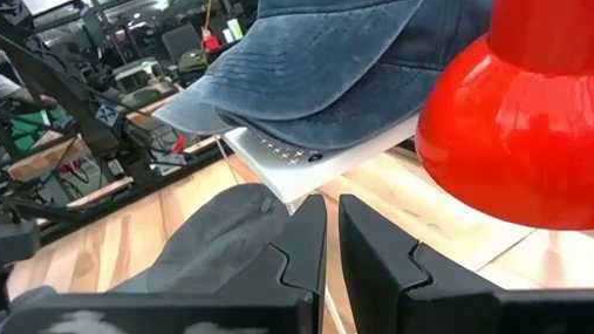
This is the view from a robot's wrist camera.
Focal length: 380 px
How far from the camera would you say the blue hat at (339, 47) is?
22.7 cm
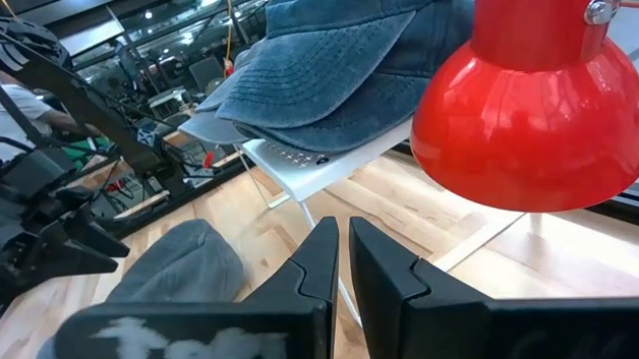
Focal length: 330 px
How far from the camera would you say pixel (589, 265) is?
26.9 cm
